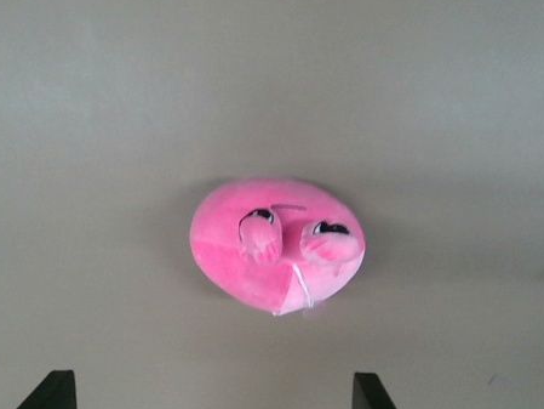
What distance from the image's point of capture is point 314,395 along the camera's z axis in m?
0.636

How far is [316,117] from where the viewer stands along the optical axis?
22.82 inches

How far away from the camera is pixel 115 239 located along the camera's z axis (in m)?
0.582

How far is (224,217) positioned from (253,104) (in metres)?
0.159

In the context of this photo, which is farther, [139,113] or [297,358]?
[297,358]

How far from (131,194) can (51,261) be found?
0.136 m

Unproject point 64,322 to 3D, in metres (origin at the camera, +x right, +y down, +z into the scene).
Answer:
(-0.272, 0.154, 0.592)

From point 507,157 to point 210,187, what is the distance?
0.374 metres

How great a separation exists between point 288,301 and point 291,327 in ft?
0.463

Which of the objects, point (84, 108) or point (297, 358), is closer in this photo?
point (84, 108)

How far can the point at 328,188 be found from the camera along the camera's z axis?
595 millimetres

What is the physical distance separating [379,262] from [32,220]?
0.445 metres

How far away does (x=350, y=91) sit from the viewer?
578 millimetres

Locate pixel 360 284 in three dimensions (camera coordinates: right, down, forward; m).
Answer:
(0.114, 0.105, 0.617)

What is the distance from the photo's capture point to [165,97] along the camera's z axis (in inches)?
22.07

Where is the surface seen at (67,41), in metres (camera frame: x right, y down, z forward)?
(-0.241, -0.190, 0.542)

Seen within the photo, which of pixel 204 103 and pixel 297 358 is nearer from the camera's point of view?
pixel 204 103

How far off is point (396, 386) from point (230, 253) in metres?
0.334

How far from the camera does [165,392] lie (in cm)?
61.8

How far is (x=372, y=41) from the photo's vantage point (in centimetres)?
57.1

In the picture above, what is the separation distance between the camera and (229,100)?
1.862 feet
